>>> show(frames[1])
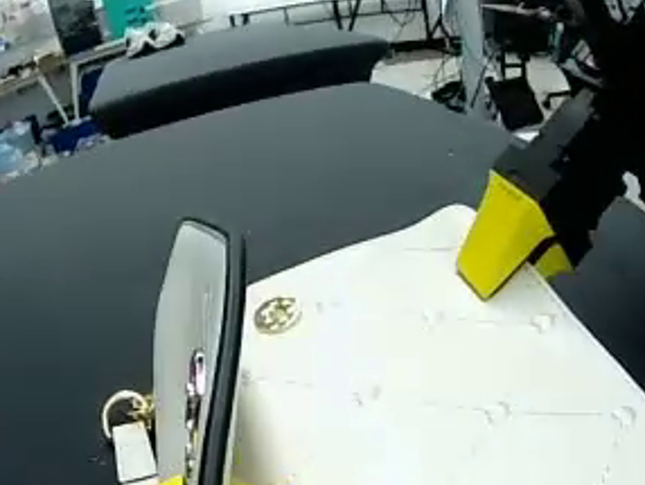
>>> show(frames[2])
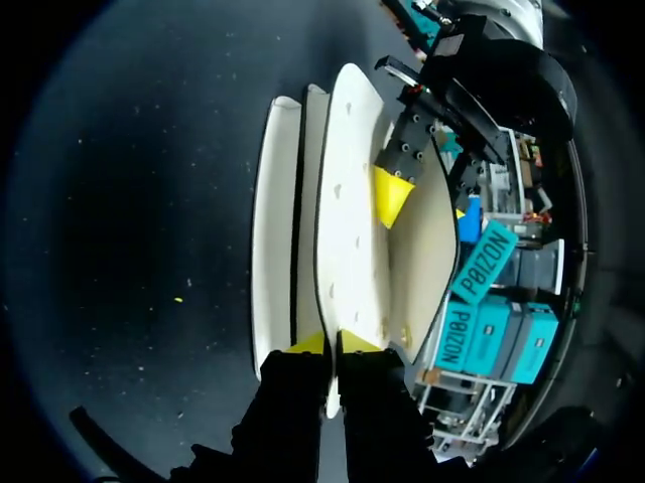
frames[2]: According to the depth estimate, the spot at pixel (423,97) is ten centimetres from the camera.
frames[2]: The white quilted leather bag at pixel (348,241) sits eleven centimetres from the camera.
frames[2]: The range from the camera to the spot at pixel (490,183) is one hundred ninety-eight centimetres.
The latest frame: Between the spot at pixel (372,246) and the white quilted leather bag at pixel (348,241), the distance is three centimetres.
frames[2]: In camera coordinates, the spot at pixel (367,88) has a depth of twelve centimetres.
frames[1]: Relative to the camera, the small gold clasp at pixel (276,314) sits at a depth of eighteen centimetres.
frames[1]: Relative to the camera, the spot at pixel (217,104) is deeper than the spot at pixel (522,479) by eighty-nine centimetres.
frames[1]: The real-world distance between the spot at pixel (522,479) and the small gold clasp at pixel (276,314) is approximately eleven centimetres.
